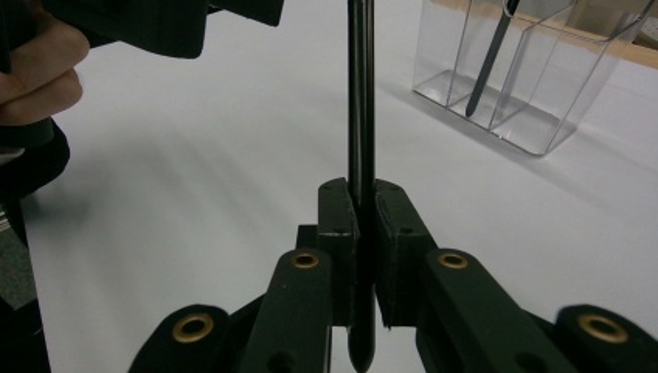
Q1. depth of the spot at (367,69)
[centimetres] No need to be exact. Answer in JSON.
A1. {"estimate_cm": 8}

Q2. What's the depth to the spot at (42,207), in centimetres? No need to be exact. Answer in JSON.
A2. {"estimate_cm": 24}

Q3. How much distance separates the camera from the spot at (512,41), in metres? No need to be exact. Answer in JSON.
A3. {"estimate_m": 0.22}

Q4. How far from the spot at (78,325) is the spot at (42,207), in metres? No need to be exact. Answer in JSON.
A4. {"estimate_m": 0.11}

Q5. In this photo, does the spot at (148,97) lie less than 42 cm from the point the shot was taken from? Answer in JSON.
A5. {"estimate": true}

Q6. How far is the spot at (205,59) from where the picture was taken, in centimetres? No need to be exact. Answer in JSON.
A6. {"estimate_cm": 38}

